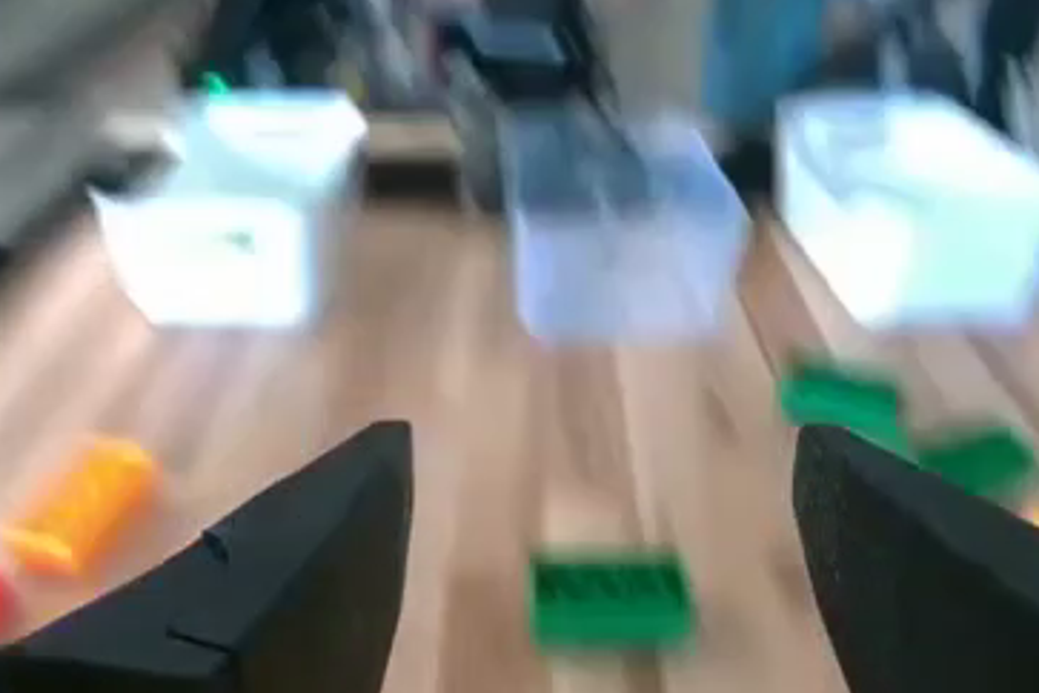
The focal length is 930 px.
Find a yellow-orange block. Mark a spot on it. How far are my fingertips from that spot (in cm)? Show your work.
Where the fingertips would meet: at (621, 471), depth ≈ 11.0 cm
Yellow-orange block: at (67, 528), depth ≈ 39.8 cm
Ahead = object depth - fingertip depth = 39.8 - 11.0 = 28.8 cm
Right of the fingertips ≈ -21.2 cm
Down from the fingertips ≈ 7.5 cm
Total distance = √(ahead² + right² + down²) = √(28.8² + (-21.2)² + 7.5²) = 36.5 cm
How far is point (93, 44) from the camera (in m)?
4.245
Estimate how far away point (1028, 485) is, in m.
0.456
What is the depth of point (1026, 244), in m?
0.564
